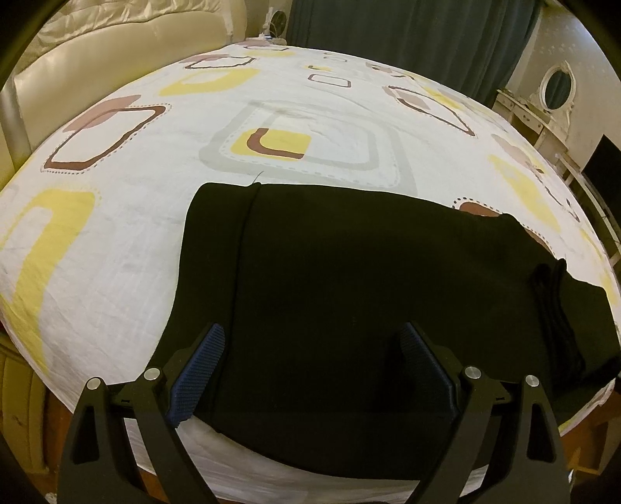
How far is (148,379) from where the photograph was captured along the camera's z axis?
2.39 inches

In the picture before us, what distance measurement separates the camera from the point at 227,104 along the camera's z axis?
0.313 metres

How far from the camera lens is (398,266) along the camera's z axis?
13.7 centimetres

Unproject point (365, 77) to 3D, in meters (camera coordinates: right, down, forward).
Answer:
(0.163, -0.570, 0.572)

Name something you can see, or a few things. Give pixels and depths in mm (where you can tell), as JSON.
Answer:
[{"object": "bed", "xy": [349, 116], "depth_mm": 328}, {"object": "cream padded headboard", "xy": [116, 50]}, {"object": "patterned bedsheet", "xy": [116, 232], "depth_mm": 148}, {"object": "oval mirror", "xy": [557, 87]}]

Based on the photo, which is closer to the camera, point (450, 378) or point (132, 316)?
point (450, 378)

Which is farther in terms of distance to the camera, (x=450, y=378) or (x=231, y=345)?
(x=231, y=345)

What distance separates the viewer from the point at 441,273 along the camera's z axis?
140mm

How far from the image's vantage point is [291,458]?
83 millimetres

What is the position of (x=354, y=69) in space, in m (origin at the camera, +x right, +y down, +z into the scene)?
(0.150, -0.689, 0.651)

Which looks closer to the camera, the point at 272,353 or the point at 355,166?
the point at 272,353

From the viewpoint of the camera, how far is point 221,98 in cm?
32.9

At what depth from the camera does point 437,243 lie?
153mm

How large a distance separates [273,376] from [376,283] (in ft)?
0.245

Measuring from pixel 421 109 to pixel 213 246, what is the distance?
0.585m

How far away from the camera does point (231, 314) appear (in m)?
0.116

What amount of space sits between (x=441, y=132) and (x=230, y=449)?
54.5 centimetres

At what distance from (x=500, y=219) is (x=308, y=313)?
0.229 m
